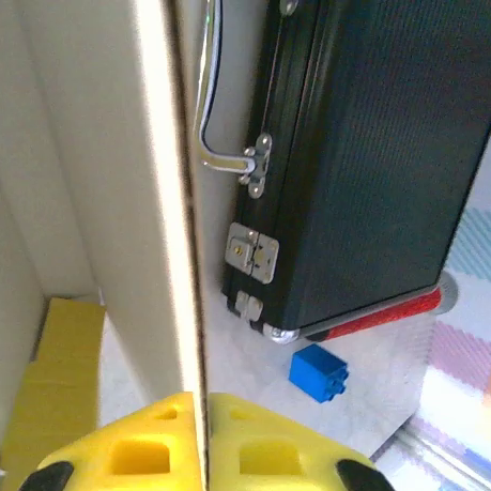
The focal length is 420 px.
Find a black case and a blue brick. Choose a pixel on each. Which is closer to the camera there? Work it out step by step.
Black case: pixel (378, 96), depth ≈ 21.8 cm
Blue brick: pixel (319, 373), depth ≈ 36.6 cm
Comparison: 21.8 < 36.6
Closer to the camera: black case
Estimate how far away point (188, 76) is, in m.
0.221
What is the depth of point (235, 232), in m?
0.259
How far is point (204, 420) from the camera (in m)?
0.075
